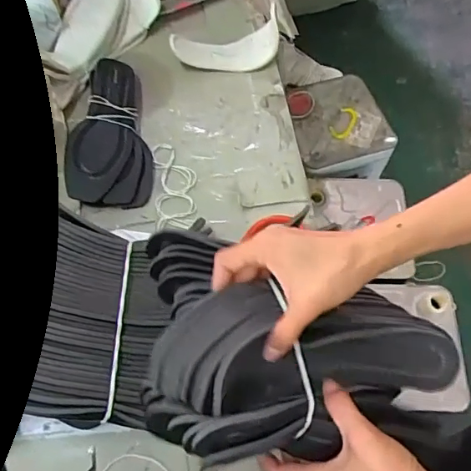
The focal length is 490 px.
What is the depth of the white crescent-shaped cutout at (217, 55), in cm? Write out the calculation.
Endpoints: (174, 55), (278, 20)
Real size: about 16.9 cm
Apparent size = sqrt((278 - 174)^2 + (55 - 20)^2) = 110 px
Distance = focal length * real size / apparent size = 490 * 16.9 / 110 = 75.3 cm
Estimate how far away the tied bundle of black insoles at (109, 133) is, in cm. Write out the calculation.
Endpoints: (107, 58), (107, 206)
Real size: about 21.1 cm
Apparent size = 206 - 58 = 148 px
Distance = focal length * real size / apparent size = 490 * 21.1 / 148 = 69.9 cm
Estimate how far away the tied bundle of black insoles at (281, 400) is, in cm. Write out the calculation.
Endpoints: (147, 380), (458, 372)
Real size: about 24.5 cm
Apparent size = sqrt((458 - 147)^2 + (380 - 372)^2) = 311 px
Distance = focal length * real size / apparent size = 490 * 24.5 / 311 = 38.6 cm
